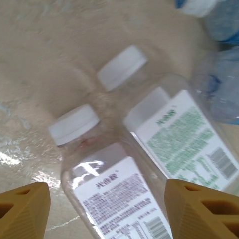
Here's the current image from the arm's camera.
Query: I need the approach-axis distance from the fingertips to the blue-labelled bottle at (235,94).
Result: approx. 3.1 inches
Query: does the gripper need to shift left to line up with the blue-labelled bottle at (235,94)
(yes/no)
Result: no
